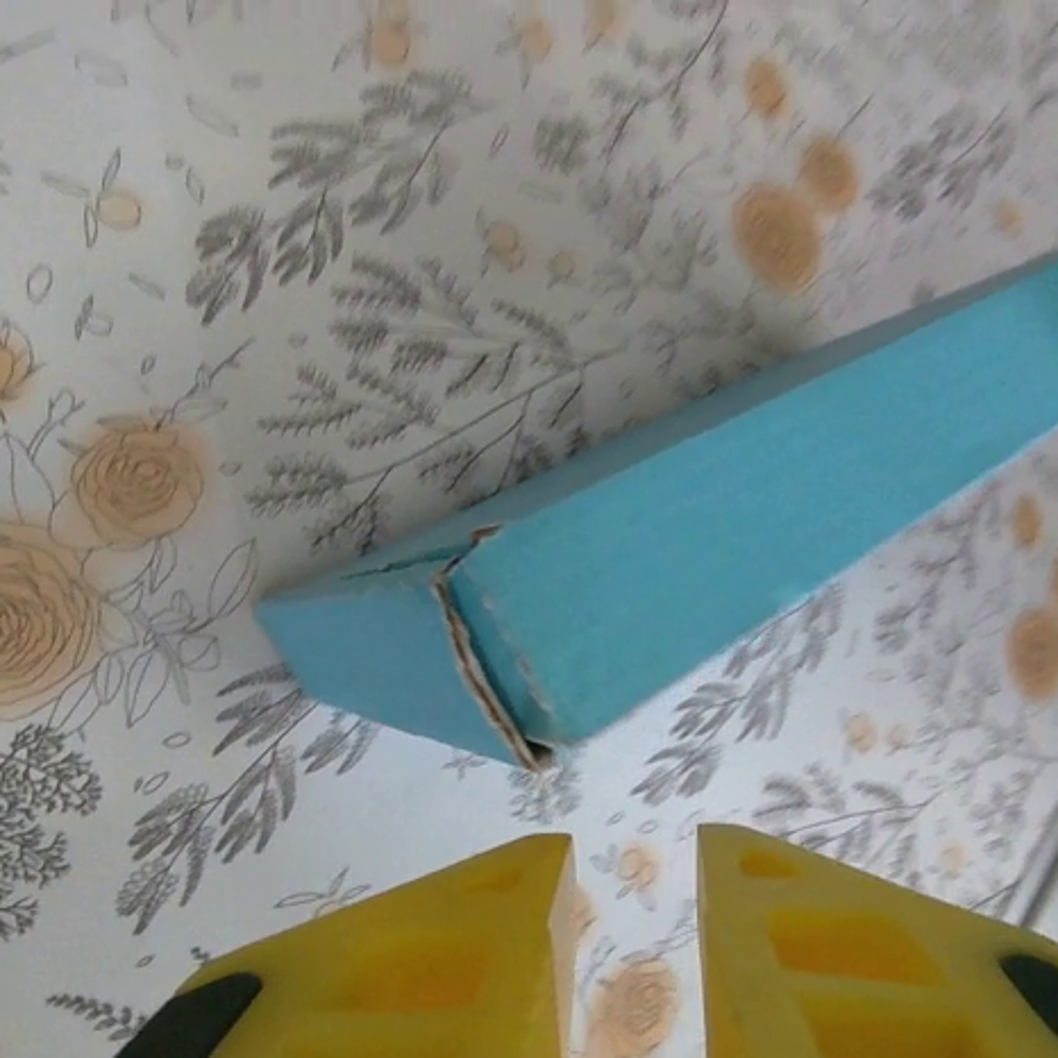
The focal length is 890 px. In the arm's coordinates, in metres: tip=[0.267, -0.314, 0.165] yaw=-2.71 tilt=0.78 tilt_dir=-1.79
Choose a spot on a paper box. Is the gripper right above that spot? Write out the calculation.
Paper box: at (502, 634)
Spot straight below the gripper: (324, 760)
Offset right in the image: about -0.008 m, after correcting for the viewing angle (in raw pixels, the point is right of the landing spot)
Offset up in the image: about 0.025 m
Image right, in the arm's axes = (cos(yaw), sin(yaw)) = (cos(-2.71), sin(-2.71)) = (-0.908, -0.418)
Image up, in the arm's axes = (-sin(yaw), cos(yaw)) = (0.418, -0.908)
Move = offset right * image right + offset up * image up = -0.008 * (-0.908, -0.418) + 0.025 * (0.418, -0.908) = (0.018, -0.019) m
Target = tip + move = (0.267, -0.314) + (0.018, -0.019) = (0.285, -0.333) m
Distance to move = sqrt(0.018^2 + (-0.019)^2) = 0.026 m
Lined up (within 0.02 m)? 0.026 >= 0.02, so no
